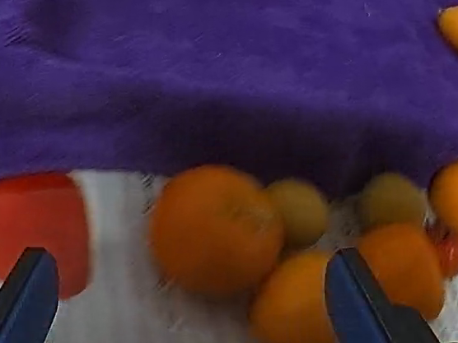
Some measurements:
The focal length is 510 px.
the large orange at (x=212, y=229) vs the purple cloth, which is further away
The purple cloth, I'd say.
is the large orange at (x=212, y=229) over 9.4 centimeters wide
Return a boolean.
false
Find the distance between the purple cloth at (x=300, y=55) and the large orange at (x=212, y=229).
About 12.4 centimeters, straight-line.
